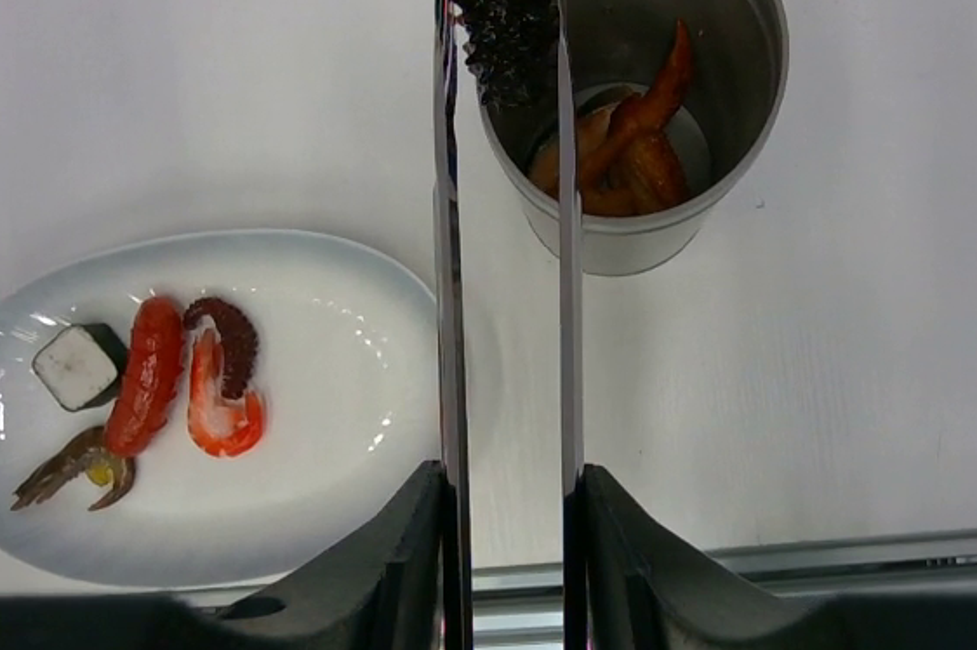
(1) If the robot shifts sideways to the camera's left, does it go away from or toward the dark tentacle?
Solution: Toward
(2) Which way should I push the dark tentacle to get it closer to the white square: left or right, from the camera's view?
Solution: Left
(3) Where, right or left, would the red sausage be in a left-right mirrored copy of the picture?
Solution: Right
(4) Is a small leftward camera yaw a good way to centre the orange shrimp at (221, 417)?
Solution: Yes
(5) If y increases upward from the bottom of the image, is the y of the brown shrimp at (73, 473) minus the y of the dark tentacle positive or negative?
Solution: Negative
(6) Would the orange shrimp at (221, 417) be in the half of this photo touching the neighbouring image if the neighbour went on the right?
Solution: No
